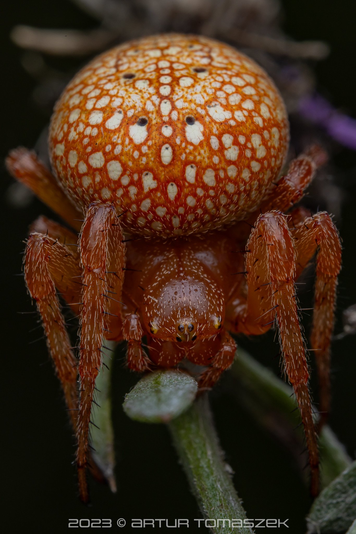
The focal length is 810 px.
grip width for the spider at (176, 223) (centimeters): 1.2
